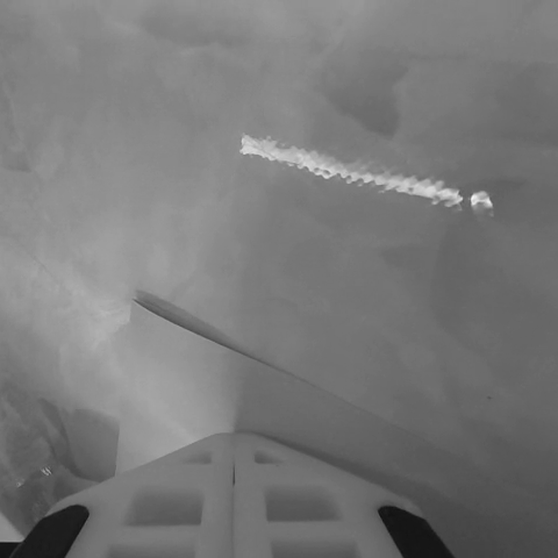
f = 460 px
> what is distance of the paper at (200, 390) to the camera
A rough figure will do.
4 inches.
